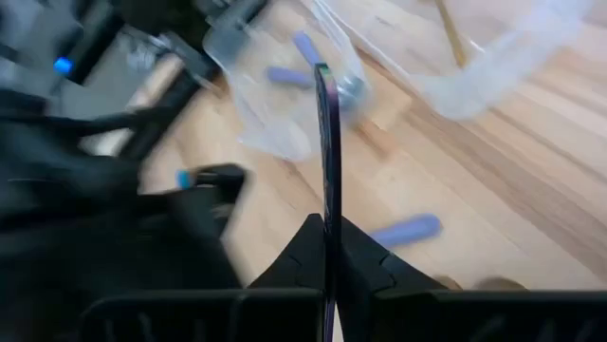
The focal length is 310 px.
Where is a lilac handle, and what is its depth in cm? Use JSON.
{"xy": [420, 227], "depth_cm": 25.7}
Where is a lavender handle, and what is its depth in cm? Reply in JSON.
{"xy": [281, 75], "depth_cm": 41.0}
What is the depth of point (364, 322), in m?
0.067
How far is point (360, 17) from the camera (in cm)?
37.1
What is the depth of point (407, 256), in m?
0.261
